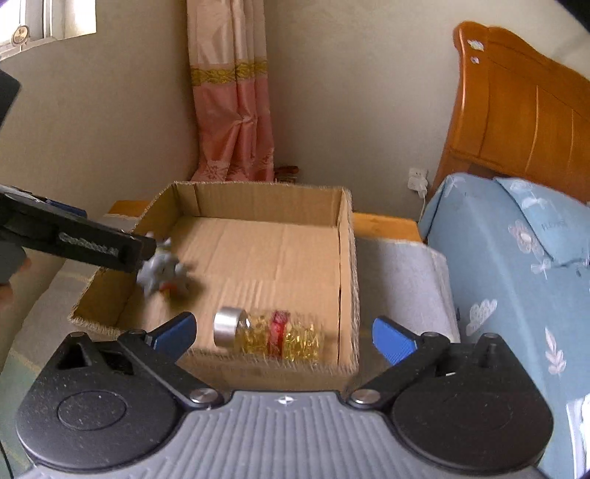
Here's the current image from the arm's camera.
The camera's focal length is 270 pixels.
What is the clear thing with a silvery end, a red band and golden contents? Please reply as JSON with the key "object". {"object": "bottle of golden capsules"}
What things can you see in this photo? There is an open box holding a bottle and a small grey object, a bed with a blue sheet, a pink curtain, a white plug at the wall, and black gripper parts.
Give the 3D distance separating the capsule bottle at x=269, y=334 and the charger at x=419, y=181. Answer in cm. No need to be exact. About 112 centimetres.
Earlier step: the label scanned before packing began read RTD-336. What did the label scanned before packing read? RTD-336
How far off is the charger at x=419, y=181 from whoever took this picture? Answer in cm. No need to be exact. About 108 centimetres.
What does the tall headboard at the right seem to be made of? It seems to be made of polished wood.
